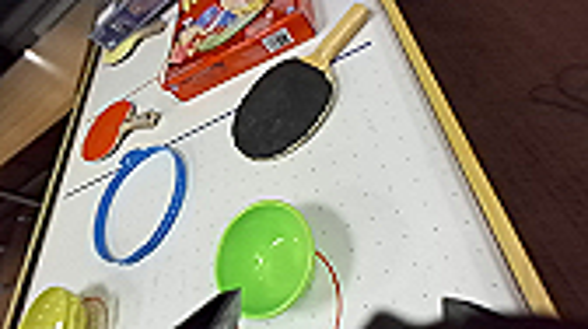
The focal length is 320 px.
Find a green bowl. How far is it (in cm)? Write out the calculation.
Pixel: (260, 257)
Edge pixels: (231, 224), (300, 293)
Size in pixels = sqrt((300 - 231)**2 + (293 - 224)**2) = 98 px
True size ~ 9.9 cm
Depth = focal length * true size / size in pixels = 320 * 9.9 / 98 = 32.3 cm
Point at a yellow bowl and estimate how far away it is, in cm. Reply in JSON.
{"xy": [54, 313], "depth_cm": 46.1}
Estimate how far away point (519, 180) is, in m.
0.897
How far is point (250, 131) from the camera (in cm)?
44.4
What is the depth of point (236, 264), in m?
0.331
